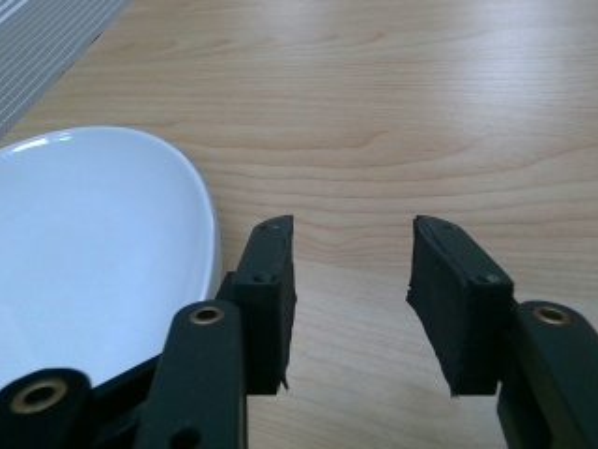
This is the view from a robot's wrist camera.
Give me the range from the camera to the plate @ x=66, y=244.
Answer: 0.214 meters
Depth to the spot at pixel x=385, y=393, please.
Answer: 0.142 meters
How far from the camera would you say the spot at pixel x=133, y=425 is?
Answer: 0.062 meters
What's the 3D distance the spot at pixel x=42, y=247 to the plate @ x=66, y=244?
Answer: 0.014 meters
